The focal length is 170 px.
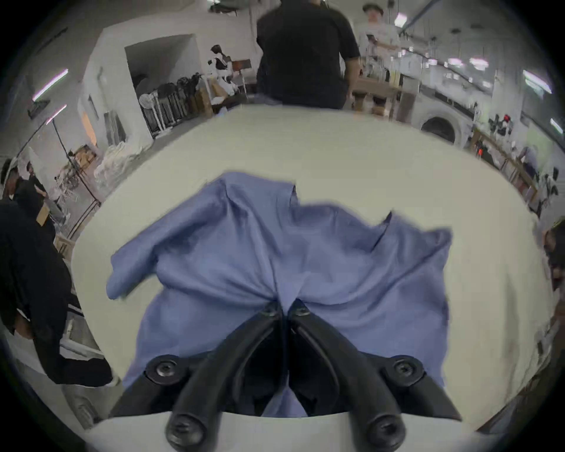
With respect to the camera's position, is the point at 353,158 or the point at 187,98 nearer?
the point at 353,158

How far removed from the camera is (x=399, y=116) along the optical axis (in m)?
1.05

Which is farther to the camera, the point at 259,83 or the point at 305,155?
the point at 259,83

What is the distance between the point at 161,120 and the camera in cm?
259.8

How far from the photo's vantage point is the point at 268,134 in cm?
38.2

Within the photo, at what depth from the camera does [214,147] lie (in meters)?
0.36

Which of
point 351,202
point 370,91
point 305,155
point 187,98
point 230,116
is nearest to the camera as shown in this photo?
point 351,202

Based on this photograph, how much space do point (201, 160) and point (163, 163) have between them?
0.13 metres

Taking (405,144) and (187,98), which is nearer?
(405,144)

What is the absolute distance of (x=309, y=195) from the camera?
24.5 cm

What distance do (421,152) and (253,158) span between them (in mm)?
521

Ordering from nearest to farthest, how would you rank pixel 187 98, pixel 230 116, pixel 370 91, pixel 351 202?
pixel 351 202 → pixel 230 116 → pixel 370 91 → pixel 187 98

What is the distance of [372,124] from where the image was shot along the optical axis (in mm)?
498

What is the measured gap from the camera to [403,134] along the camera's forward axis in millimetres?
468

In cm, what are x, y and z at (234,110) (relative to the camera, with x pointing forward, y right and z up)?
(57.3, -20.1, 48.3)

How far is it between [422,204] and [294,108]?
1.920 feet

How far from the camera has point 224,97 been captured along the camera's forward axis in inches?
102.79

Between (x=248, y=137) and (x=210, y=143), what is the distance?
0.10m

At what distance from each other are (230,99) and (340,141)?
3408 millimetres

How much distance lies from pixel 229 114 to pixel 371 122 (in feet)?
1.83

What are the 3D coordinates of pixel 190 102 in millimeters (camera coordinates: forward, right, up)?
(3040, -2331, 3127)

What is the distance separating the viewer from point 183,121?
2927mm

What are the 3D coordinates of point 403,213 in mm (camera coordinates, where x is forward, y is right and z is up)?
(225, 195, 21)
